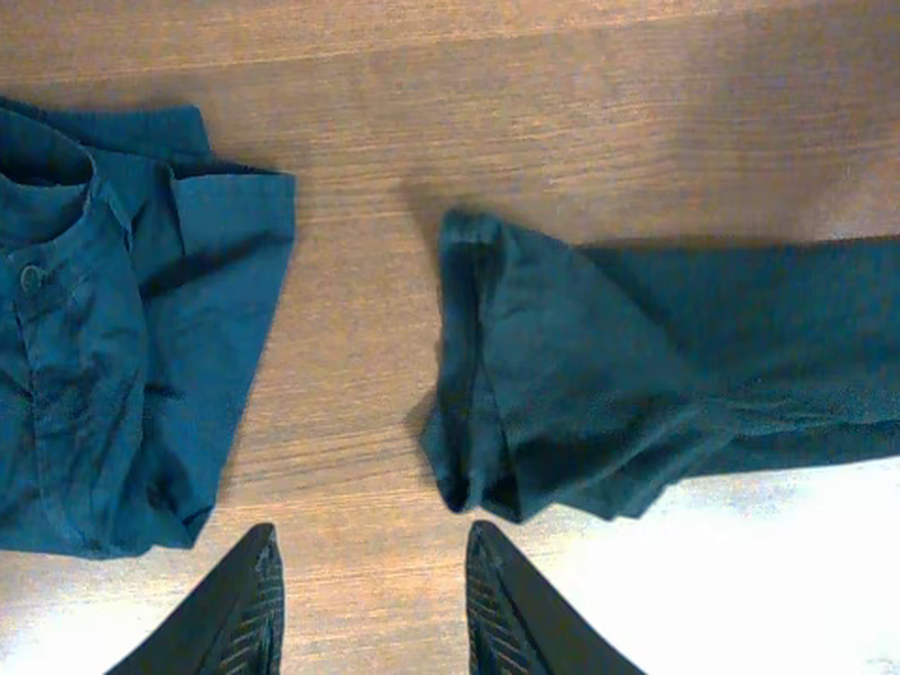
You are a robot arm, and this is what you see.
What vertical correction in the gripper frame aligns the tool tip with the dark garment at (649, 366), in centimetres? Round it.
11 down
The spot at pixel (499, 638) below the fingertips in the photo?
yes
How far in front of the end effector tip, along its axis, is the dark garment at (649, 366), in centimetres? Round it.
26
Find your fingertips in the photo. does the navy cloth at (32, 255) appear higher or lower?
higher
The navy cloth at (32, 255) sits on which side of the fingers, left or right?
left
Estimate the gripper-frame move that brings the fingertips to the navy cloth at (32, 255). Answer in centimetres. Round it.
19 left / 3 down / 24 forward
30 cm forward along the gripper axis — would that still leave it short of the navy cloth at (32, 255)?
no
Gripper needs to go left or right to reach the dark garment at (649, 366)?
right
